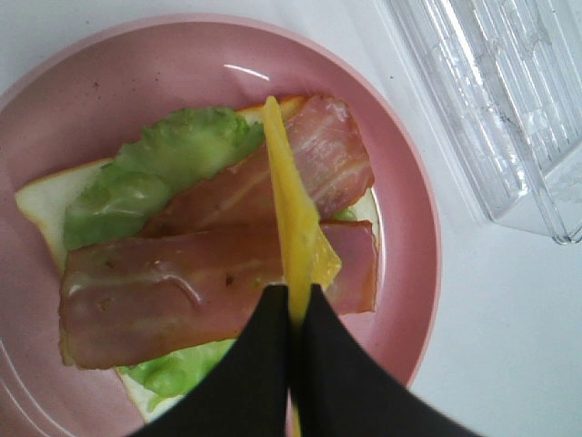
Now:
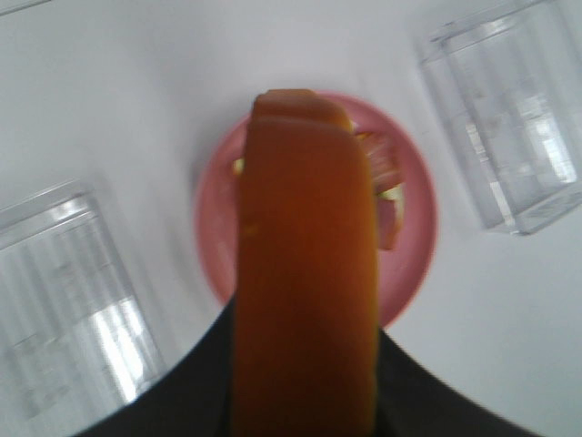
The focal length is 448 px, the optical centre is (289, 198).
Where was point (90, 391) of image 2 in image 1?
out of view
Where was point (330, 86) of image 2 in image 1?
[218, 3]
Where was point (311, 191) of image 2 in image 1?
moved
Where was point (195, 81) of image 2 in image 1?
out of view
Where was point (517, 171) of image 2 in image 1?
[524, 122]
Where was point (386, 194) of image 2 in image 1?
[352, 212]
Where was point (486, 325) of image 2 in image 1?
[493, 359]
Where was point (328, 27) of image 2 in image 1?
out of view
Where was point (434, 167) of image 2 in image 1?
[410, 136]
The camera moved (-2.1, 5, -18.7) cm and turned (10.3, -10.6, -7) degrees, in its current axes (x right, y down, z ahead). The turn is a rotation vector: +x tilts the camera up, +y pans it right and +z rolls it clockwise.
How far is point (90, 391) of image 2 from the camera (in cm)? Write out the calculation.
In image 1: out of view, so can't triangulate
Depth ≈ 33.2 cm
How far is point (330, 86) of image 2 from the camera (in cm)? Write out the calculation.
In image 1: (218, 3)
Lens distortion: small
Without the rotation = (218, 3) rotated by (-10.3, 10.6, 7) degrees = (321, 92)
Parallax in x = 321 - 330 = -9 px, too small to triangulate
Depth ≈ 40.9 cm
